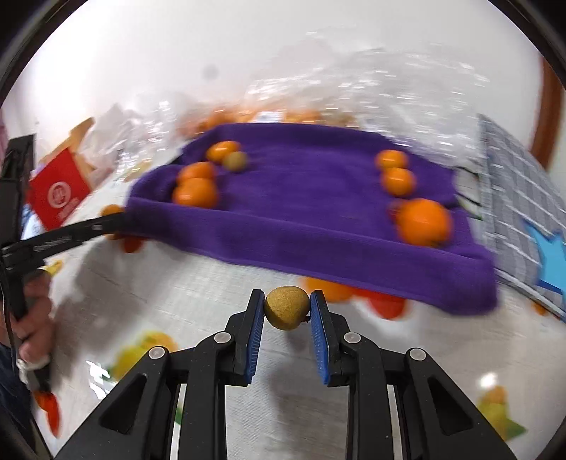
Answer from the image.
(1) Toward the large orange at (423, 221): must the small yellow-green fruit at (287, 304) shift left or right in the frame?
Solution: right
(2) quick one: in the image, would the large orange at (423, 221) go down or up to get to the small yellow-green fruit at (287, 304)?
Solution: down
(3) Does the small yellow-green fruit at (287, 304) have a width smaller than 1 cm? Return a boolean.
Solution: False
